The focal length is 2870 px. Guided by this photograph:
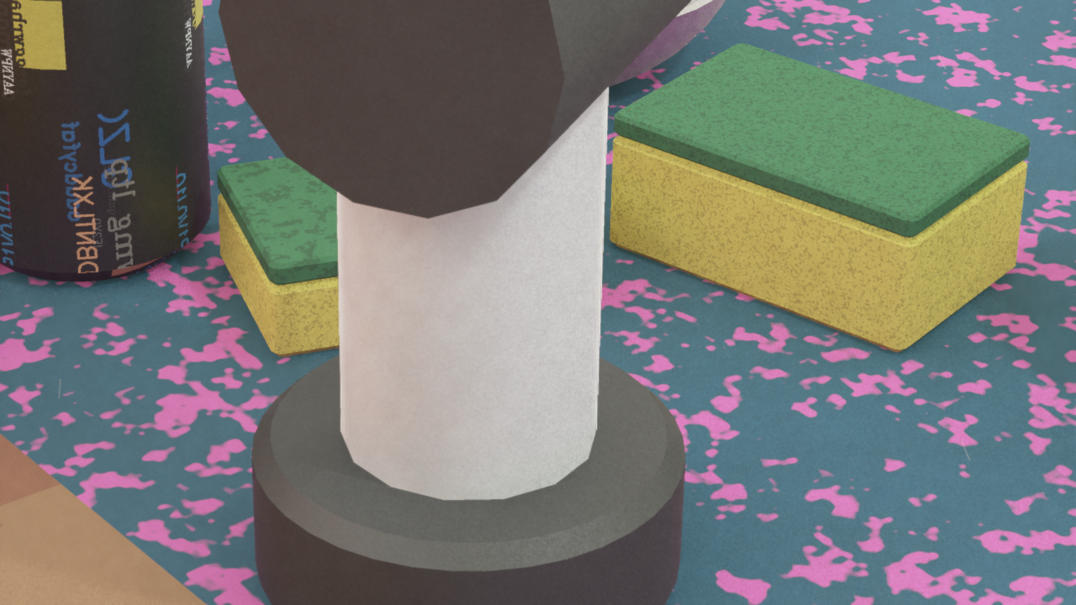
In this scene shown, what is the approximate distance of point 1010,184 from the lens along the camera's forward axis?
0.726 metres

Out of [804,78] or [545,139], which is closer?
[545,139]

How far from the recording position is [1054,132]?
819mm

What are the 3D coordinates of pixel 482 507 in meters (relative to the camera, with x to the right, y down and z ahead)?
(-0.011, 0.042, 0.584)

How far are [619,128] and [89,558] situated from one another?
19.0 cm

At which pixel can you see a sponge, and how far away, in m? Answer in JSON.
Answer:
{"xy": [818, 193], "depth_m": 0.703}

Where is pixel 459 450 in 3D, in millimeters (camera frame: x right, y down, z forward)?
(-16, 30, 581)

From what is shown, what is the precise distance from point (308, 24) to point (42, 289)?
219 millimetres

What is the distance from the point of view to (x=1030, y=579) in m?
0.627

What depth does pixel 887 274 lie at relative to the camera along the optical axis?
2.295 ft

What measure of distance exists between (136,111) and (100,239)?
36mm

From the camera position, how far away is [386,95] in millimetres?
532

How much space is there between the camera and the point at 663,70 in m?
0.850

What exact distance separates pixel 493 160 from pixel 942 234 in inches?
8.06

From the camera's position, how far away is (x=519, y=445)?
0.583m

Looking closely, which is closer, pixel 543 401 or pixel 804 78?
pixel 543 401

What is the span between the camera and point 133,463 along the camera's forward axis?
660 millimetres
